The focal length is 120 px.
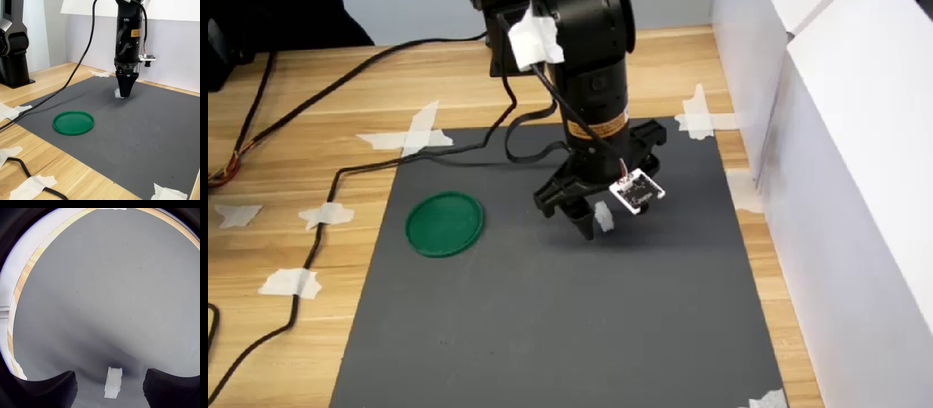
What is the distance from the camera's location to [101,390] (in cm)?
8.8

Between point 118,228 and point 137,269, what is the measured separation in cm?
5.9

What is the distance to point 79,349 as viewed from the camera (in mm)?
93

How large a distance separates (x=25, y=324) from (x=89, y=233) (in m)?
0.13

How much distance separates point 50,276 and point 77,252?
0.03m

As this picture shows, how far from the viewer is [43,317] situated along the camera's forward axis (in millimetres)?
100

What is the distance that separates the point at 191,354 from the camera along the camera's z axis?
0.07 meters

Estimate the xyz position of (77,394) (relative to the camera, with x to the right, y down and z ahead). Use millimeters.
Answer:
(-30, 101, 92)

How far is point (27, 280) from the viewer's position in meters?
0.11

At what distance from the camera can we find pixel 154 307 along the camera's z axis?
0.283 feet

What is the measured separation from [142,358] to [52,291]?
0.326 feet

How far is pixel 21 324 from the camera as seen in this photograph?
0.11m

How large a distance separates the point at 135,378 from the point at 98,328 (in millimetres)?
58

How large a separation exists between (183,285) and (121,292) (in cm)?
6.3

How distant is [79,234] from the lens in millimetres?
101

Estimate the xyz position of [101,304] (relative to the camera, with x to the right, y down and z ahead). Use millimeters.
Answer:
(1, -3, 92)

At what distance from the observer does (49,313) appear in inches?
3.88

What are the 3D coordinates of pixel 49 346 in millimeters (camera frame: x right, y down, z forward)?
(-51, 37, 97)
